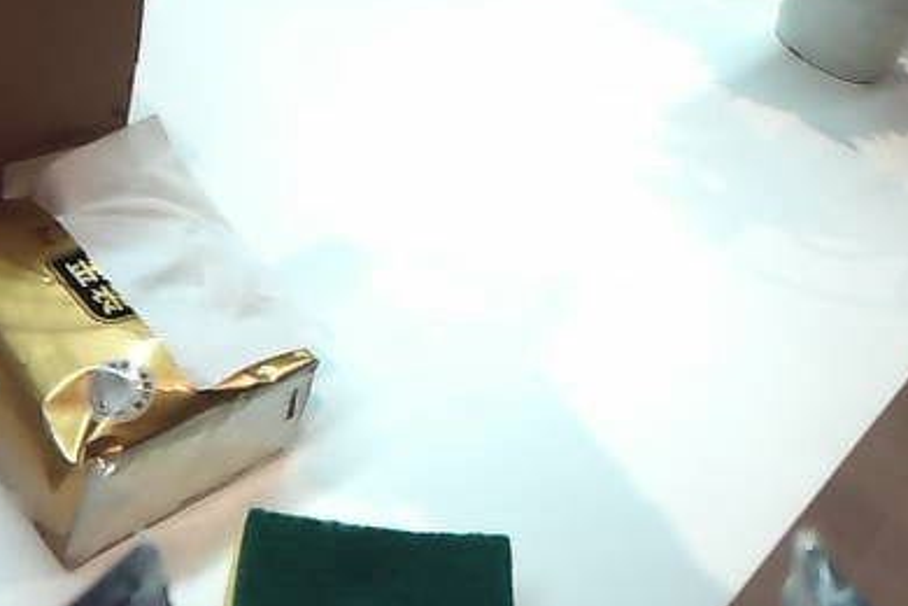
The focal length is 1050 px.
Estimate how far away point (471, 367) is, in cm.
52.9
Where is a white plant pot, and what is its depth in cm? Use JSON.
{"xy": [850, 24], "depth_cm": 95.4}
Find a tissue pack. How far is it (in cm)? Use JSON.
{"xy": [75, 402], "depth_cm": 36.7}
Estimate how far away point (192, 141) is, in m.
0.59
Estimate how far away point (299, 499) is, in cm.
43.4
